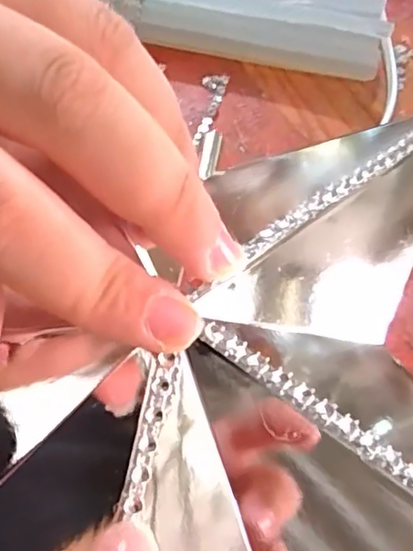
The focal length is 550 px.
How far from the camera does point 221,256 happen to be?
117mm

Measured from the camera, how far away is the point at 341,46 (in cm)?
28.3

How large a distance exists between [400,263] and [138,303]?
0.292 feet

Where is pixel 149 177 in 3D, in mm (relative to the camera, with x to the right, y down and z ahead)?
(-11, -18, 99)

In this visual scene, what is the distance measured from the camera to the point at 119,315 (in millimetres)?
101

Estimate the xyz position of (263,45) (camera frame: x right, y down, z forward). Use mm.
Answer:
(26, -116, 282)

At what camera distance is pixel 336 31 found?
0.917ft

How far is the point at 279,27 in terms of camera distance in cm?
27.8

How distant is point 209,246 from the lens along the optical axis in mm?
112

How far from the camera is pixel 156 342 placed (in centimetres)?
10.7

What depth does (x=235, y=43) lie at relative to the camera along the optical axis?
281mm

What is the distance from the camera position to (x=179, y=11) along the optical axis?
27.3cm

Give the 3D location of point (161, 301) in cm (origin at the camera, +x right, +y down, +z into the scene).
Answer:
(-0.9, 0.5, 10.6)
